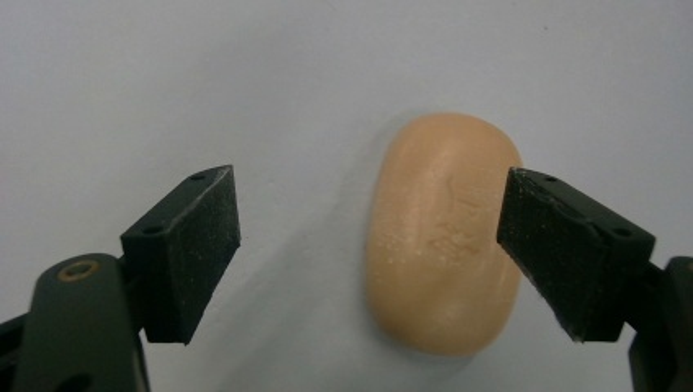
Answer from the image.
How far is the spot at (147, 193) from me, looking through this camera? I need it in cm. 15.3 centimeters.
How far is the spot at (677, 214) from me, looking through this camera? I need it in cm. 15.6 centimeters.
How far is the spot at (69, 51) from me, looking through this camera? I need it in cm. 16.8 centimeters.
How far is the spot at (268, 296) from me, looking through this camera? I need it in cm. 14.4 centimeters.
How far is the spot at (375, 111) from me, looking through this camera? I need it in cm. 16.4 centimeters.
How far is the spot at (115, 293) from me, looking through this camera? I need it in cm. 6.2 centimeters.
